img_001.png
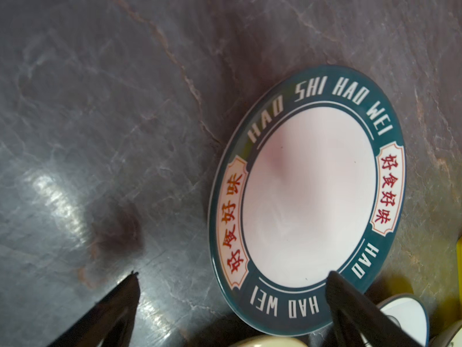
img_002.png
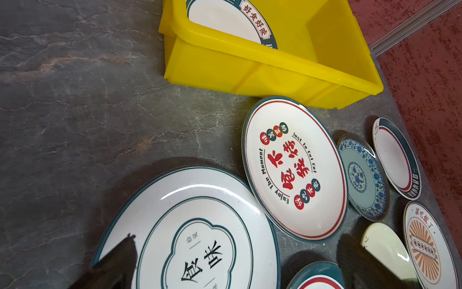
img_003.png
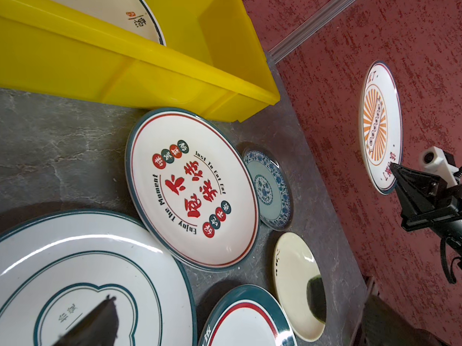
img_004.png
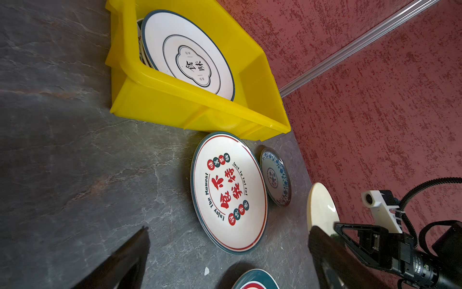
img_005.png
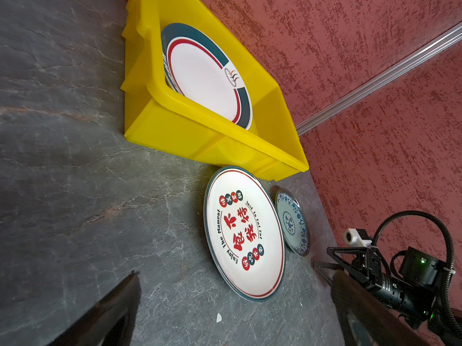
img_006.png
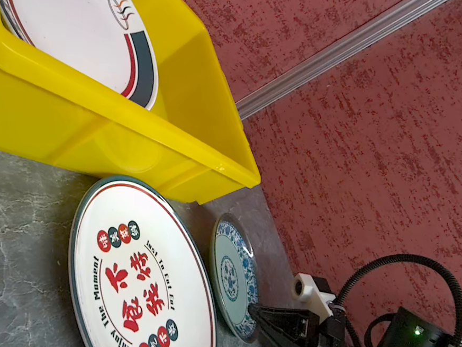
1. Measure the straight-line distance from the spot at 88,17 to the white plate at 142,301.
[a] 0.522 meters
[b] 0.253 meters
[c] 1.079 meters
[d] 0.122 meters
[b] 0.253 meters
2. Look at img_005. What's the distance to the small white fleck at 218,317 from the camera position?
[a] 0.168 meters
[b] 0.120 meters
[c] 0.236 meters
[c] 0.236 meters
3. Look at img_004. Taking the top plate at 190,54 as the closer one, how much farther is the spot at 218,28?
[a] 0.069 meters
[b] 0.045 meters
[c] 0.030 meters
[a] 0.069 meters
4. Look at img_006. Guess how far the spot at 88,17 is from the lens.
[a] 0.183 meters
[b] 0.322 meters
[b] 0.322 meters
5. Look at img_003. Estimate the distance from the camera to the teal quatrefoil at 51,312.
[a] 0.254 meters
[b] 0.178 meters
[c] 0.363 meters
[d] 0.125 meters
[b] 0.178 meters
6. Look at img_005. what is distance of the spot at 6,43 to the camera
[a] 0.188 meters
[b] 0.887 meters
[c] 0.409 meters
[a] 0.188 meters
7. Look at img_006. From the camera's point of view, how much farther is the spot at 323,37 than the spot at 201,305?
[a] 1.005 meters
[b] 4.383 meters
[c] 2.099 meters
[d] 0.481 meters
[d] 0.481 meters
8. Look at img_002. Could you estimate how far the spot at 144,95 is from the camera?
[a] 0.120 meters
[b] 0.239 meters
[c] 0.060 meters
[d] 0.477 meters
[b] 0.239 meters
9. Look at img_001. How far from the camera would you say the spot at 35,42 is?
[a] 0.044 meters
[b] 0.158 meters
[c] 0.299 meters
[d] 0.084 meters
[d] 0.084 meters
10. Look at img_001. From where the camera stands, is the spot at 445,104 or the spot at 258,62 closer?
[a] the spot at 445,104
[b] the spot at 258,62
[b] the spot at 258,62
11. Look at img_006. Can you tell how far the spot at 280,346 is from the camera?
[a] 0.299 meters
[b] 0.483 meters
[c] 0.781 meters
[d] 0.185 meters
[b] 0.483 meters
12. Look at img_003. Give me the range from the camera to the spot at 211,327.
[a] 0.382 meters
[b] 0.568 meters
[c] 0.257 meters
[c] 0.257 meters
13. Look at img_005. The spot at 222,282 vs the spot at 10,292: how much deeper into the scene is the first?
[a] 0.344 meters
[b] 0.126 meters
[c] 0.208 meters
[b] 0.126 meters
